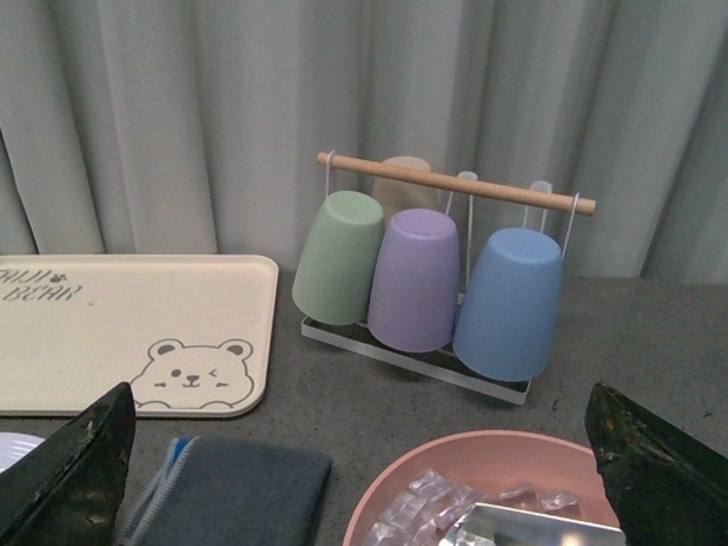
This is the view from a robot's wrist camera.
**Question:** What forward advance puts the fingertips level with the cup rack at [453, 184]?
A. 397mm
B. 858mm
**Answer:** A

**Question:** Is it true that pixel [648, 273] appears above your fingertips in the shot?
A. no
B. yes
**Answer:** B

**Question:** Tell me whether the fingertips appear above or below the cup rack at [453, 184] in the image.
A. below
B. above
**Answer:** A

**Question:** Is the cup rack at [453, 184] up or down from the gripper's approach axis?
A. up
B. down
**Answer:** B

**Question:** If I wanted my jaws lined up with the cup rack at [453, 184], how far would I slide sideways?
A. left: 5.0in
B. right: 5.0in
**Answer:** B

